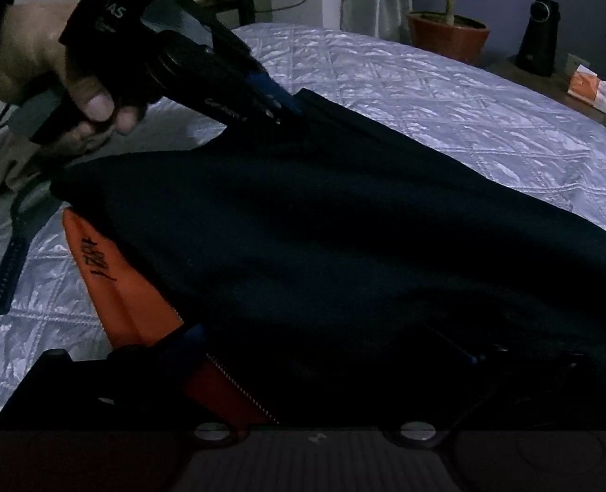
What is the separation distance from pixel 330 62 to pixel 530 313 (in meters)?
0.402

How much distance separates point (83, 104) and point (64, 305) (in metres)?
0.118

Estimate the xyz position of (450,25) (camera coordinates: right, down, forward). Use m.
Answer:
(0.385, -0.596, 0.728)

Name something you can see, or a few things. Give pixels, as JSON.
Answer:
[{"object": "grey strap", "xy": [10, 262]}, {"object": "dark jacket", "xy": [364, 238]}]

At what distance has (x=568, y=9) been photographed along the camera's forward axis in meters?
0.638

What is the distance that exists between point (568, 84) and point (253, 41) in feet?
2.818

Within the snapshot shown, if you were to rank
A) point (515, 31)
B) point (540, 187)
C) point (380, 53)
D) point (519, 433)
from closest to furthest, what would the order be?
point (519, 433) < point (540, 187) < point (380, 53) < point (515, 31)

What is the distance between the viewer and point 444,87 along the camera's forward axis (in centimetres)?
35.2

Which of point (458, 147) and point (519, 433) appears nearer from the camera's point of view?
point (519, 433)

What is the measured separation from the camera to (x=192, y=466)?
4.5cm

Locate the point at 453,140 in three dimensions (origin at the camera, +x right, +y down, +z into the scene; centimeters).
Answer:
(13.2, -9.4, 27.6)

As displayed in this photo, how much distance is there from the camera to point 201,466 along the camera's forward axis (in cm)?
4.6

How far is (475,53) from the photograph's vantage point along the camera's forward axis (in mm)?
710

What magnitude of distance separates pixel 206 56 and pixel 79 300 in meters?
0.157

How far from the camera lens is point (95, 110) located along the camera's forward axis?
162 mm

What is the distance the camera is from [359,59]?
42.0 cm

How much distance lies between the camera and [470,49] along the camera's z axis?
69.4 cm

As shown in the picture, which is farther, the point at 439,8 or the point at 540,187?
the point at 439,8
